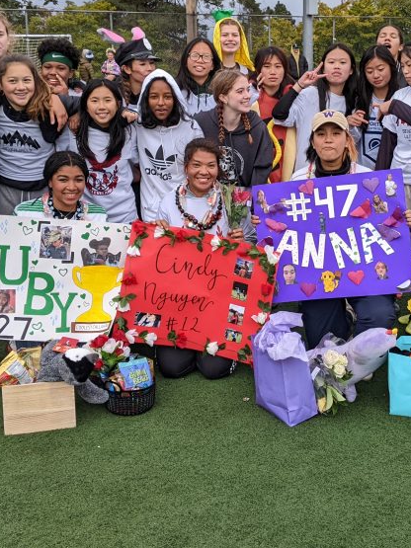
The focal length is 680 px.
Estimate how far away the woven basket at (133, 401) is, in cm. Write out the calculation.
Endpoints: (105, 405), (155, 399)
Actual size: about 26.7 cm
Apparent size = sqrt((155 - 105)^2 + (405 - 399)^2) = 50 px
Distance from the camera = focal length * actual size / apparent size = 680 * 26.7 / 50 = 363.1 cm
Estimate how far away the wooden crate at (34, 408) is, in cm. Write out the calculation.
Endpoints: (2, 408), (75, 408)
Actual size: about 36.9 cm
Apparent size = 75 - 2 = 73 px
Distance from the camera = focal length * actual size / apparent size = 680 * 36.9 / 73 = 343.7 cm
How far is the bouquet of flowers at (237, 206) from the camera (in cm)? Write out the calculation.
Endpoints: (231, 184), (233, 229)
Actual size: about 28.5 cm
Apparent size = sqrt((233 - 231)^2 + (229 - 184)^2) = 45 px
Distance from the camera = focal length * actual size / apparent size = 680 * 28.5 / 45 = 430.7 cm
